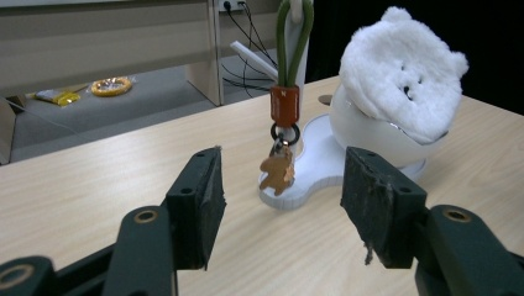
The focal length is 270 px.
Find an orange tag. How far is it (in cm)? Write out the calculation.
Pixel: (284, 95)
Edge pixels: (271, 106), (298, 106)
Size in the image = 298 − 271 = 27 px
True size ≈ 2.3 cm
Distance from the camera = focal length × true size ÷ size in the image = 270 × 2.3 ÷ 27 = 23.0 cm
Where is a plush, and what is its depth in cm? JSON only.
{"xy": [403, 70], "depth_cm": 28.6}
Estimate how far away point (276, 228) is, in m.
0.27
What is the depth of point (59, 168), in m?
0.33
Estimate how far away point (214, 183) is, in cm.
8.8
